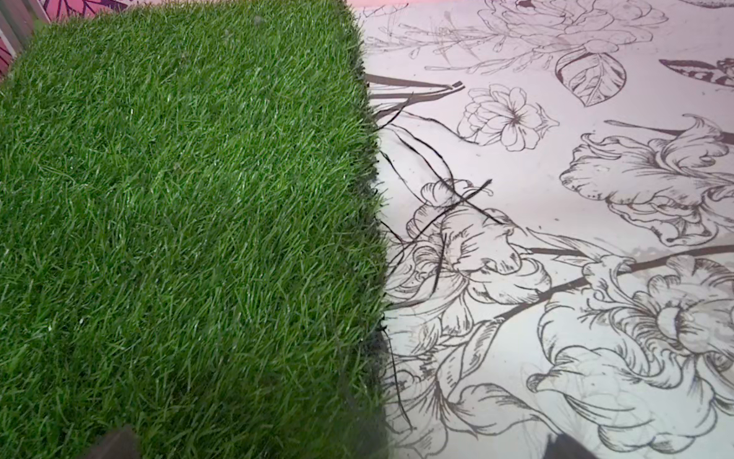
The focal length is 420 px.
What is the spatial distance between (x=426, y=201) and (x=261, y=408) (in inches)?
5.12

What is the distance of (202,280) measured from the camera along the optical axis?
7.54 inches

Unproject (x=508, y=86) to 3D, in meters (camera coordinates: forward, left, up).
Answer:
(0.296, -0.097, 0.094)

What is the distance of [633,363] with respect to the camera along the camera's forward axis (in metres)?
0.176

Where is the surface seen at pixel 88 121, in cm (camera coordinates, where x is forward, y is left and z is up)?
(26.9, 18.9, 6.9)

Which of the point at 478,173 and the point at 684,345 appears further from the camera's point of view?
the point at 478,173

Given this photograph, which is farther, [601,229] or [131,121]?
[131,121]

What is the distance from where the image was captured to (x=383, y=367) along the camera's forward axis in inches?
6.87

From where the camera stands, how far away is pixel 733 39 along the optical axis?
0.326 m

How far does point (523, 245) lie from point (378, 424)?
4.30 inches

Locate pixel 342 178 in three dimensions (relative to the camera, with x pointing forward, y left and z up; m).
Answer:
(0.232, 0.015, 0.027)

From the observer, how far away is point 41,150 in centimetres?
25.1

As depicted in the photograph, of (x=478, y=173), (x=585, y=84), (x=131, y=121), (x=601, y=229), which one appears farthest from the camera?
(x=585, y=84)

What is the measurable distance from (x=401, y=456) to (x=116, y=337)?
0.127 m

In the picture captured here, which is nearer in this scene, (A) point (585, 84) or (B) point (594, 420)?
(B) point (594, 420)

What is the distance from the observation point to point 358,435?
0.151 m

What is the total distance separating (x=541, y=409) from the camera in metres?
0.164

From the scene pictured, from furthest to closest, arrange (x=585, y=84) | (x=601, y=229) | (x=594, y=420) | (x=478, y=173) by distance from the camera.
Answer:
(x=585, y=84) → (x=478, y=173) → (x=601, y=229) → (x=594, y=420)

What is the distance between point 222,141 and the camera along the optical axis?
25.3 centimetres

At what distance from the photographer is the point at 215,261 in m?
0.198

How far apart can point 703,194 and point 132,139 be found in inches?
13.01

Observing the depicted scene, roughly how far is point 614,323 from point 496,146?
0.374 ft

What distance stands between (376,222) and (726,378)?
15.4cm
